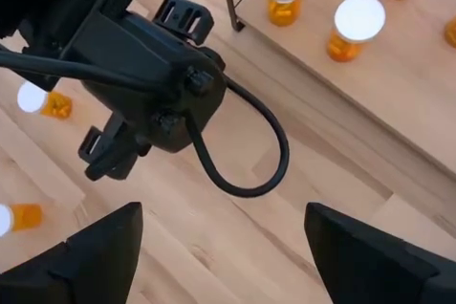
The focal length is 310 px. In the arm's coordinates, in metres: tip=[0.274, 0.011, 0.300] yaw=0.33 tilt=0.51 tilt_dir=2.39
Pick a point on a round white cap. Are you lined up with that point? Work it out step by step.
Round white cap: pixel (360, 11)
Going straight down, the gripper lands at: (267, 195)
Error right in the picture ≈ 0.097 m
Error up in the picture ≈ 0.179 m
Picture right, in the arm's axes = (cos(yaw), sin(yaw)) = (cos(0.33), sin(0.33)) = (0.946, 0.324)
Picture up, in the arm's axes = (-sin(yaw), cos(yaw)) = (-0.324, 0.946)
Move = error right × picture right + error up × picture up = 0.097 × (0.946, 0.324) + 0.179 × (-0.324, 0.946) = (0.034, 0.201) m
Target = tip + move = (0.274, 0.011) + (0.034, 0.201) = (0.308, 0.212) m
Distance to move = √(0.034² + 0.201²) = 0.204 m
Lined up (within 0.02 m)? 0.204 ≥ 0.02, so no
